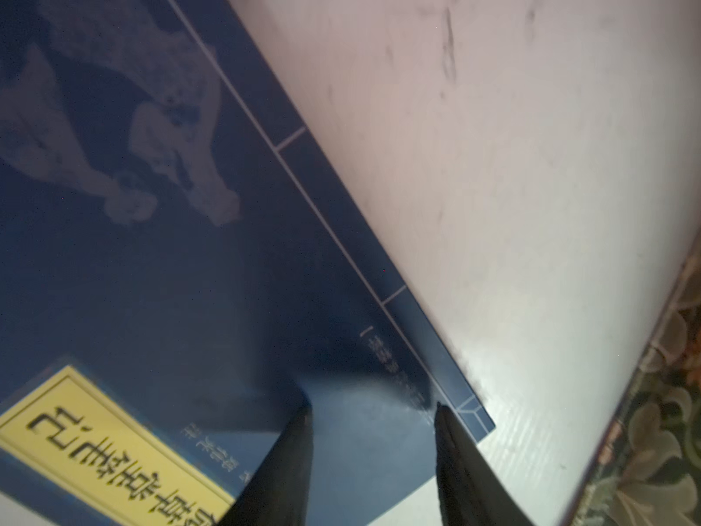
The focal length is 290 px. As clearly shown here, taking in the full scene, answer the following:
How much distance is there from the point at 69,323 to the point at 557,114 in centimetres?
14.6

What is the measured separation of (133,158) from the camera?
0.070 m

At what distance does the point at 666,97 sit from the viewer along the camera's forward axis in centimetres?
8.6

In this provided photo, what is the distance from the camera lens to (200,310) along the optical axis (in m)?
0.083

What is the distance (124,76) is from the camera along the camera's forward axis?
0.215 feet

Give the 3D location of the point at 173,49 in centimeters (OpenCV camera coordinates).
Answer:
(-3.7, -4.3, 6.5)

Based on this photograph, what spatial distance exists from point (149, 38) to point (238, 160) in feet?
0.089

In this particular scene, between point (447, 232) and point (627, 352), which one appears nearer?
point (447, 232)

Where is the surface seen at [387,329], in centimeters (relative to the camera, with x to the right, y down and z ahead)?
(1.3, 2.0, 9.6)

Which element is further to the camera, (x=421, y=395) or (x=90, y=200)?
(x=421, y=395)

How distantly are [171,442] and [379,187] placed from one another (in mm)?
99

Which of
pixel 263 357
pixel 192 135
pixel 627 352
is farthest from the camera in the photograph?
pixel 627 352

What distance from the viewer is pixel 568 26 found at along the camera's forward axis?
79 mm

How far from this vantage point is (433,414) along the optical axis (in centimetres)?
10.9

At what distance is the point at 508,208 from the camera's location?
93mm

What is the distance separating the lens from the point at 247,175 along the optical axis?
0.245 ft

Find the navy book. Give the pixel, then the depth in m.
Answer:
(155,296), 0.080 m
